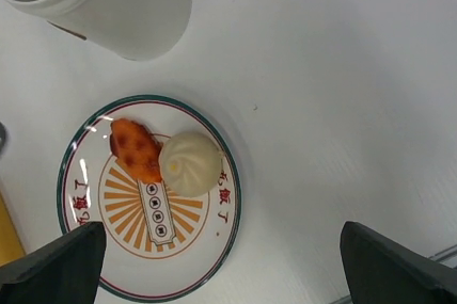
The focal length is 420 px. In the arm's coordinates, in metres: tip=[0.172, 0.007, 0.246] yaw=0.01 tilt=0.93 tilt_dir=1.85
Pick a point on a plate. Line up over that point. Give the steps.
Plate: at (169, 240)
Where the gripper would land: (313, 202)
Error right in the image ≈ -0.139 m
Error up in the image ≈ -0.039 m
Image right, in the arm's axes = (cos(yaw), sin(yaw)) = (cos(0.01), sin(0.01)) = (1.000, 0.010)
Image up, in the arm's axes = (-sin(yaw), cos(yaw)) = (-0.010, 1.000)
Move = error right · image right + error up · image up = -0.139 · (1.000, 0.010) + (-0.039) · (-0.010, 1.000) = (-0.139, -0.040) m
Target = tip + move = (0.172, 0.007) + (-0.139, -0.040) = (0.033, -0.033) m
Length of the move = √((-0.139)² + (-0.040)²) = 0.145 m
Lined up before moving (within 0.02 m)? 0.145 ≥ 0.02, so no
